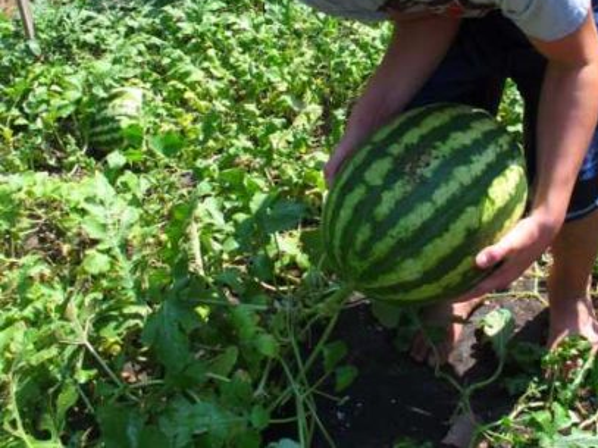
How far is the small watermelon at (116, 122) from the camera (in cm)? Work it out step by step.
Opposite edges: (135, 86), (94, 156)
True span ≈ 30.6 cm
Span in the image = sqrt((135 - 94)^2 + (156 - 86)^2) = 81 px
Focal length ≈ 900 px
Depth = focal length * true span / span in the image = 900 * 30.6 / 81 = 340.0 cm
